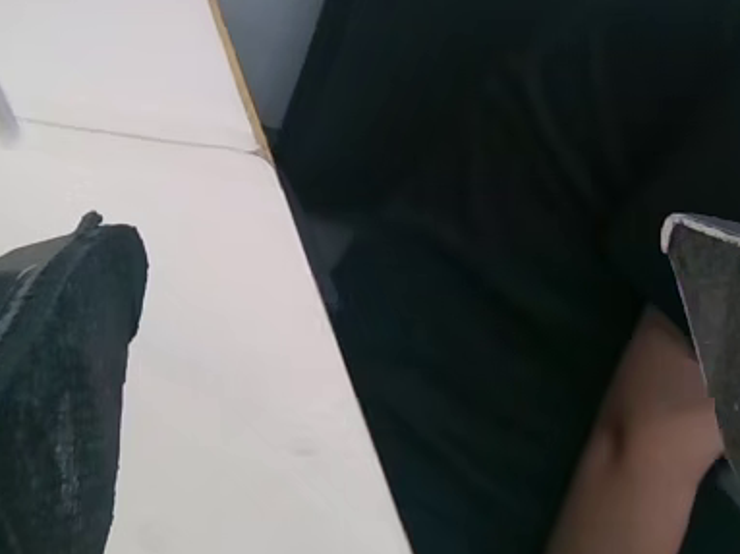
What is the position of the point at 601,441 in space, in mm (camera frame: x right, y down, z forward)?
(136, 97, 460)

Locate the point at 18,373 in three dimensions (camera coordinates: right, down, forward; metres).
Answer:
(-0.029, 0.008, 0.062)

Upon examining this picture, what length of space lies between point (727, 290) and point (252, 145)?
0.389 metres

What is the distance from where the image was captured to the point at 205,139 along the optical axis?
42.7 centimetres

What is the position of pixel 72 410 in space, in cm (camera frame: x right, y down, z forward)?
(-2.9, 1.3, 7.4)

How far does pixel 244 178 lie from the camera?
1.393 feet

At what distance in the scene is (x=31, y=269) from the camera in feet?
0.246

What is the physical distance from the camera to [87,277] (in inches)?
3.16

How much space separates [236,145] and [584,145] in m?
0.216

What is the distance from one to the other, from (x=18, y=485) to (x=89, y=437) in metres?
0.017

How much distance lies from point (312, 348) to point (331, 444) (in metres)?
0.054

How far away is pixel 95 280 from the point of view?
83mm

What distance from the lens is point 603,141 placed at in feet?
1.542

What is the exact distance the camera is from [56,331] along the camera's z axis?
2.76 inches

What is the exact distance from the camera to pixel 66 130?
377mm

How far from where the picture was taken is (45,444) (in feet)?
0.222
